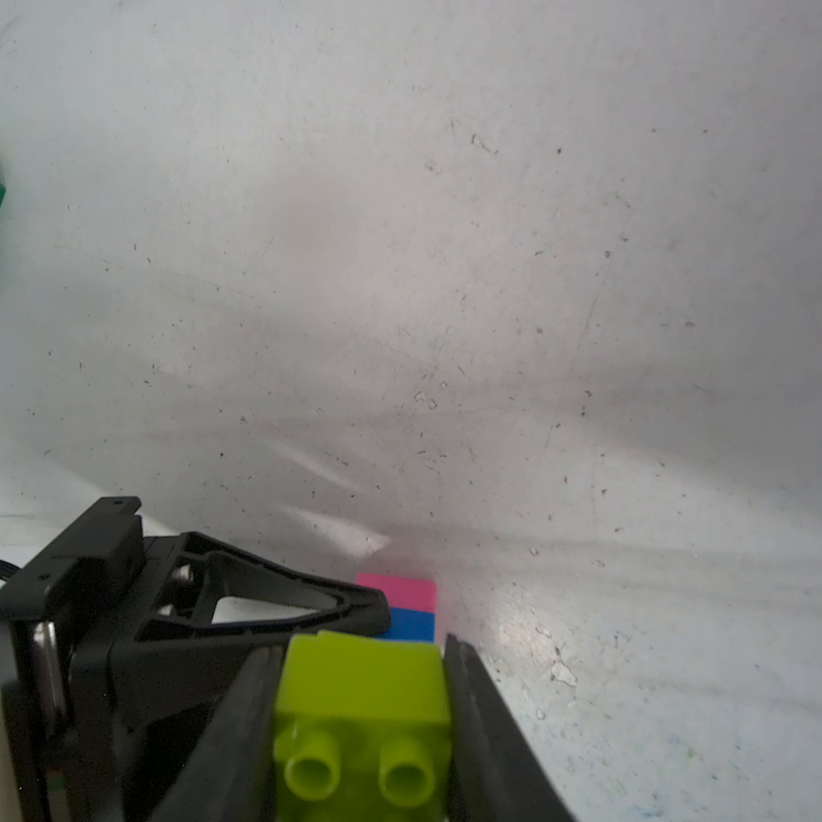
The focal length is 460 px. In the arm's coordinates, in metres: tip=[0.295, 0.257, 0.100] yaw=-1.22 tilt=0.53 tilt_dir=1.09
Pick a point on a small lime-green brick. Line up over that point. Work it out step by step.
Small lime-green brick: at (360, 700)
Going straight down, the gripper lands at: (362, 674)
Offset right in the picture: about 0.008 m
Offset up in the picture: about 0.009 m (as if seen from straight overhead; perspective puts the point's pixel below the landing spot)
Picture right, in the arm's axes = (cos(yaw), sin(yaw)) = (cos(-1.22), sin(-1.22)) = (0.344, -0.939)
Picture up, in the arm's axes = (-sin(yaw), cos(yaw)) = (0.939, 0.344)
Move = offset right * picture right + offset up * picture up = 0.008 * (0.344, -0.939) + 0.009 * (0.939, 0.344) = (0.011, -0.004) m
Target = tip + move = (0.295, 0.257) + (0.011, -0.004) = (0.306, 0.253) m
Length of the move = sqrt(0.011^2 + (-0.004)^2) = 0.012 m
Lined up before the move (within 0.02 m)? 0.012 < 0.02, so yes
